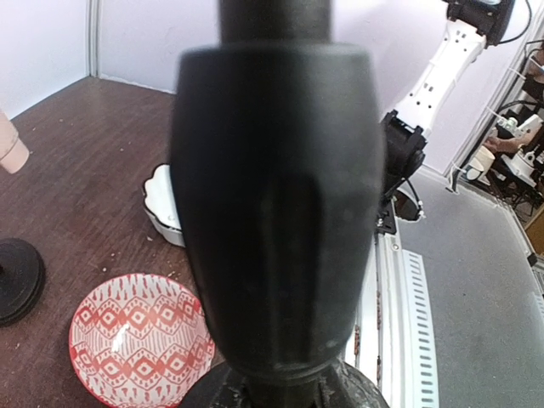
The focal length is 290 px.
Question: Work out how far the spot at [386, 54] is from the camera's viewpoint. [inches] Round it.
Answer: 21 inches.

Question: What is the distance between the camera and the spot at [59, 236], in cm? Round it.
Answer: 28 centimeters.

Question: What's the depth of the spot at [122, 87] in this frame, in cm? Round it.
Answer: 58 centimeters.

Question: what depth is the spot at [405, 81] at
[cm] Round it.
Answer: 56 centimeters.

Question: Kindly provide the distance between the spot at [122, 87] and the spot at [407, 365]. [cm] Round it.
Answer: 77 centimeters.

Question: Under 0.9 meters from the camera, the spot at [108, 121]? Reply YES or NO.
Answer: YES.

